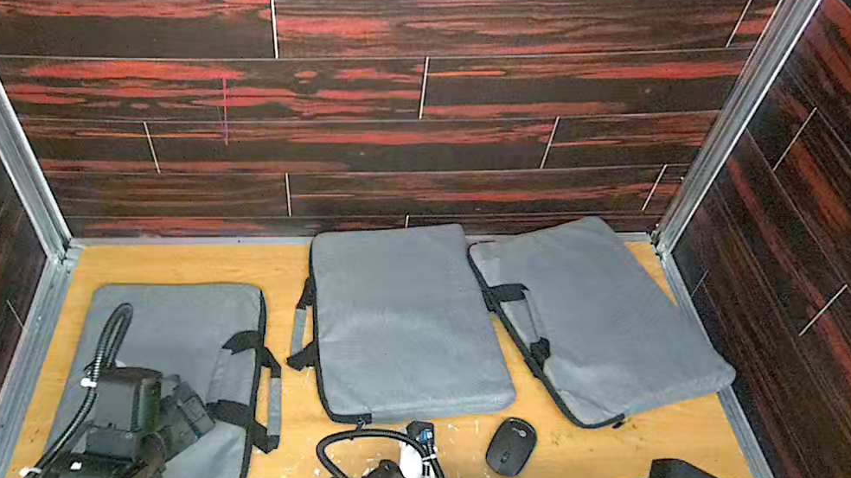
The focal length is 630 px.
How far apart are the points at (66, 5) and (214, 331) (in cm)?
52.0
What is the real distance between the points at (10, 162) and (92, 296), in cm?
26.0
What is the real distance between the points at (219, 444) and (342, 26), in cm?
62.4
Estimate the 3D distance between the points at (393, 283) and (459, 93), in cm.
33.0
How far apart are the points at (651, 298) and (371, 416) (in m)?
0.55
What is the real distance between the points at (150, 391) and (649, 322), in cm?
84.3
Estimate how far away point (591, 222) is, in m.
1.20
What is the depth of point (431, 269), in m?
1.14
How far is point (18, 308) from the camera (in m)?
1.12
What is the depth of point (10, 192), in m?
1.10
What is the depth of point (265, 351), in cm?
105.3
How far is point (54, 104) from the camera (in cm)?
100.2
